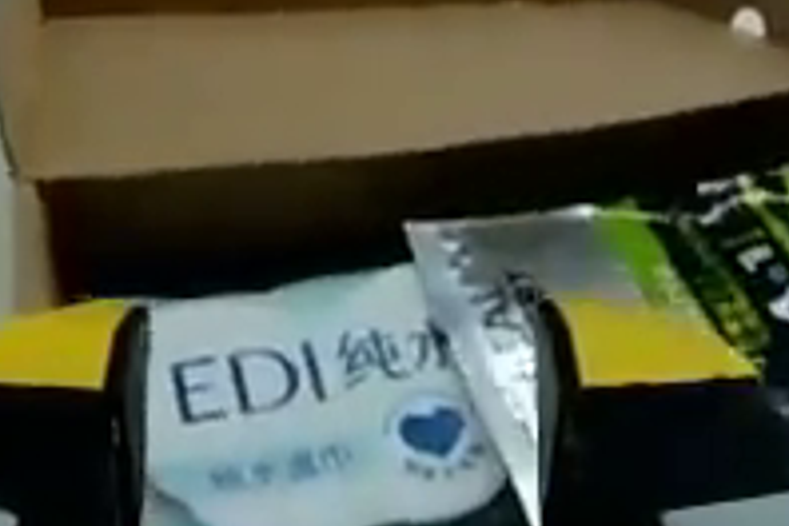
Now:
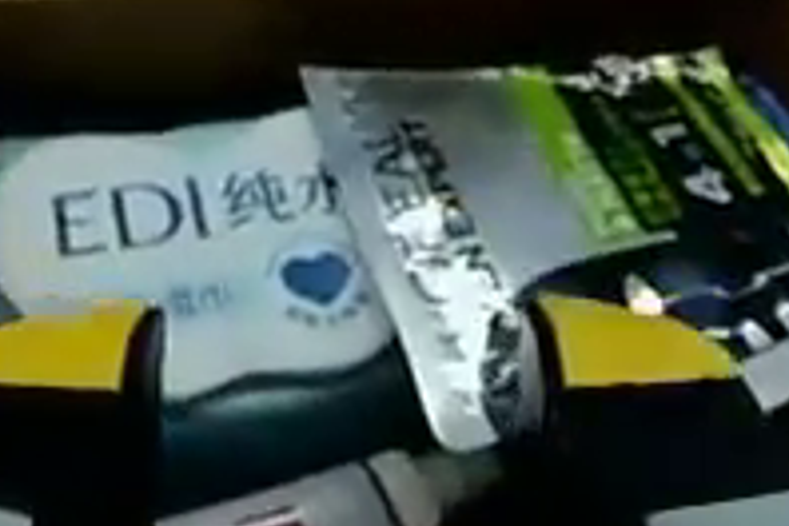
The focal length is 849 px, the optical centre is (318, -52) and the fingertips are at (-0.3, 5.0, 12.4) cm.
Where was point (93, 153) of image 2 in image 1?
[206, 319]
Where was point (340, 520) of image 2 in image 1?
out of view
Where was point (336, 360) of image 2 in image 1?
[453, 509]
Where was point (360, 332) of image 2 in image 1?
[476, 482]
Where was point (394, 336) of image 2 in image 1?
[507, 480]
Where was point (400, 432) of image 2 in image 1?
out of view
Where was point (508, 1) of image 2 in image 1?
[599, 141]
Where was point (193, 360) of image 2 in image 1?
[316, 517]
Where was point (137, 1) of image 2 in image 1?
[241, 170]
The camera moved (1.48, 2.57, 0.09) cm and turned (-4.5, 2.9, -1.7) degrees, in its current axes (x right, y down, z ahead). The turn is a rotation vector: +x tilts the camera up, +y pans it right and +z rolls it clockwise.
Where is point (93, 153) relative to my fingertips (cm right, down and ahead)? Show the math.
In image 1: (206, 319)
Lens distortion: too large to triangulate
Depth by eye ≈ 20.3 cm
Right of the camera ≈ -5.6 cm
Down from the camera ≈ 5.1 cm
From the fingertips = (right, down, depth) - fingertips = (-5.6, 5.1, 20.3) - (-0.3, 5.0, 12.4) = (-5.3, 0.1, 7.9) cm
Would closing now pinch that exact spot? no
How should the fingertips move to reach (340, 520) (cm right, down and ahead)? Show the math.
In image 1: out of view, so can't triangulate
Depth by eye ≈ 17.0 cm
Right of the camera ≈ 0.5 cm
Down from the camera ≈ 13.7 cm
From the fingertips = (right, down, depth) - fingertips = (0.5, 13.7, 17.0) - (-0.3, 5.0, 12.4) = (0.8, 8.7, 4.6) cm
Would closing now pinch that exact spot? no
